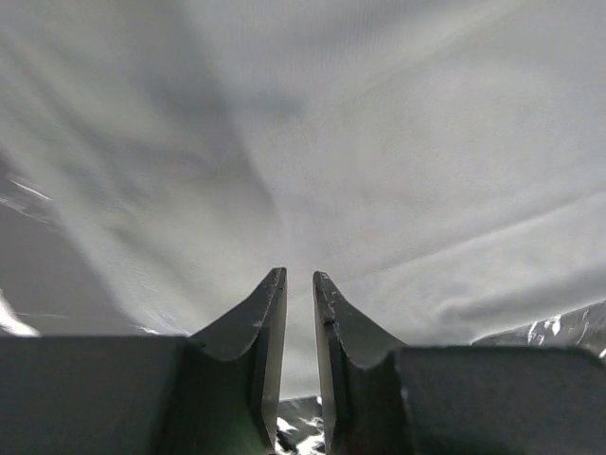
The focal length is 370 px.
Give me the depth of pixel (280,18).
14.2 centimetres
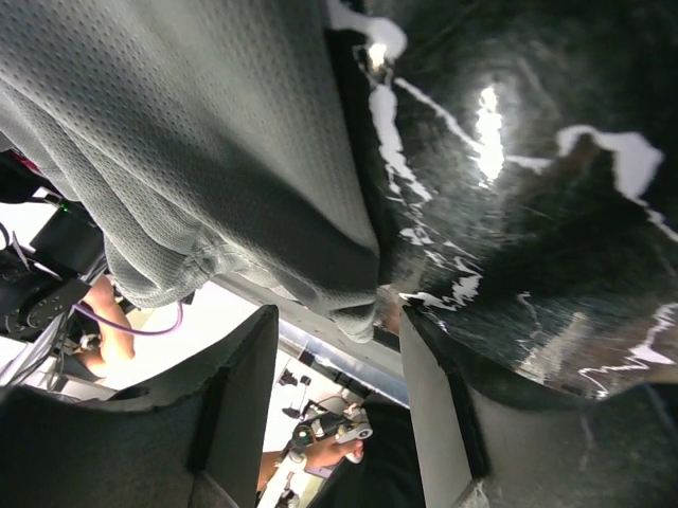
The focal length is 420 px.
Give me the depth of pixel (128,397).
7.0 centimetres
